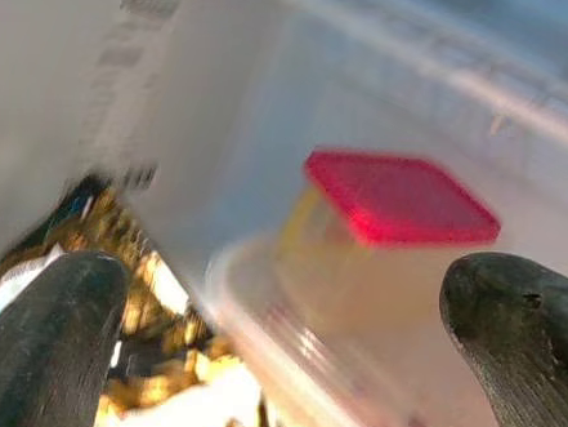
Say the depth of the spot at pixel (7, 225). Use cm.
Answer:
It's roughly 23.9cm from the lens.
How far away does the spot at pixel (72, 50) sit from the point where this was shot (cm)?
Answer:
Roughly 21.3cm.
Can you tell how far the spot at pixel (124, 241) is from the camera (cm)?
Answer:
It's 21.6cm away.
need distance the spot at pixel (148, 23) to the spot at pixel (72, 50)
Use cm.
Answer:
Close to 3.8cm.
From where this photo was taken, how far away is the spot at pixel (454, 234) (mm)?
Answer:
201mm.
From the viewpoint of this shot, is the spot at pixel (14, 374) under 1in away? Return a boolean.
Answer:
false
